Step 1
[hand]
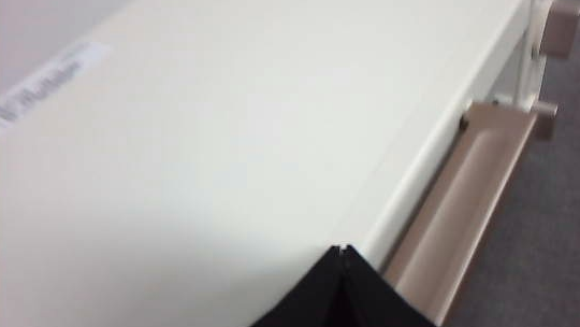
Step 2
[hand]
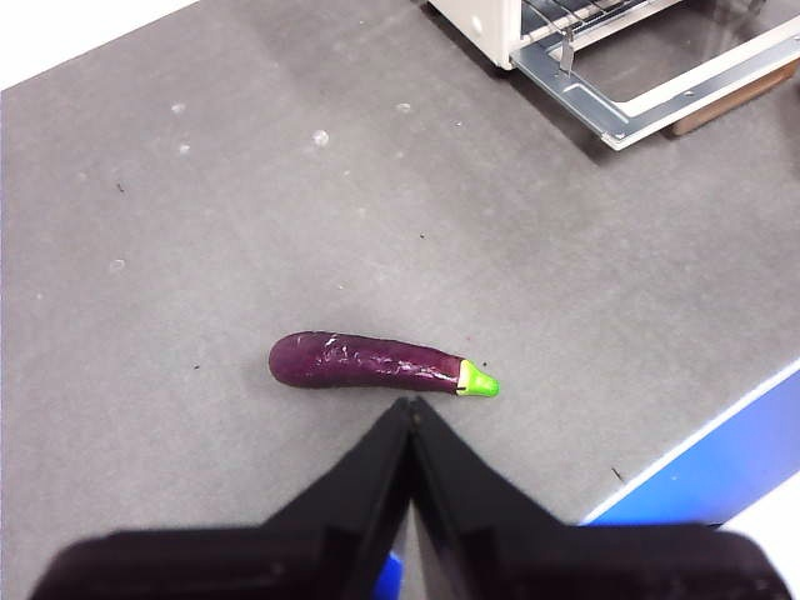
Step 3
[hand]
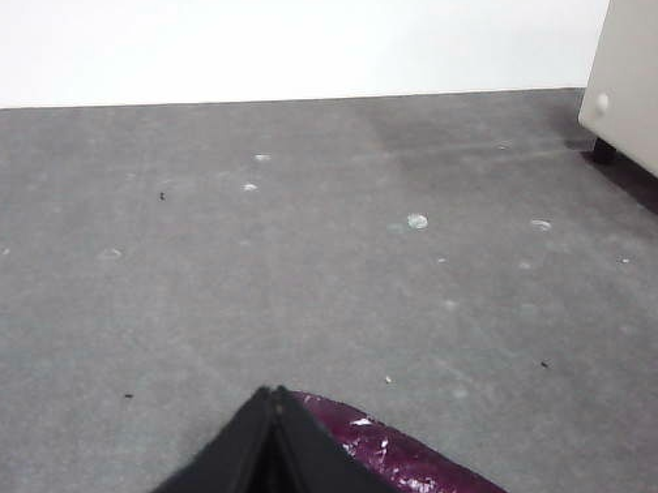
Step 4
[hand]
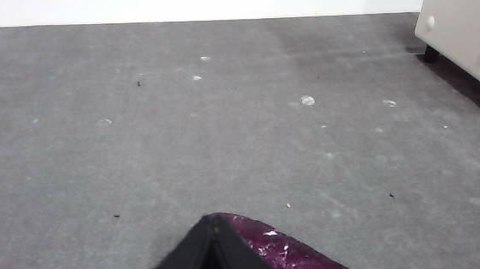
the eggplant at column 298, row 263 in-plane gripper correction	Right 46 millimeters, then down 61 millimeters.
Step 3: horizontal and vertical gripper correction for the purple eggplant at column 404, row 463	Right 47 millimeters, then down 63 millimeters.
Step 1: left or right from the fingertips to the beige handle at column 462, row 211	Right.
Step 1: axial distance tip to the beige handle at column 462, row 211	48 millimeters.
